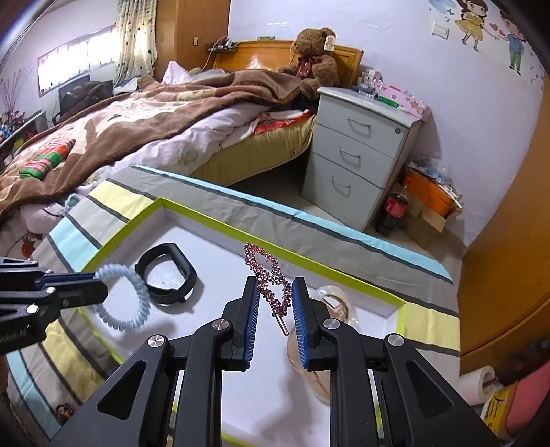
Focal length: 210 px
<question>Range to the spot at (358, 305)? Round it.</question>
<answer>About 18 cm.</answer>
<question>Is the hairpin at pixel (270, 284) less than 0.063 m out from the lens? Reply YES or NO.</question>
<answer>NO</answer>
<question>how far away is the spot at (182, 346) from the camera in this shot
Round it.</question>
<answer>Depth: 7 cm.</answer>
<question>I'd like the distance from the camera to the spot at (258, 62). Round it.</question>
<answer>I'd say 127 cm.</answer>
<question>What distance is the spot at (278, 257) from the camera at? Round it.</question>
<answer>The depth is 19 cm.</answer>
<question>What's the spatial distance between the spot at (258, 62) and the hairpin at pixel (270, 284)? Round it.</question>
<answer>Straight line: 177 cm.</answer>
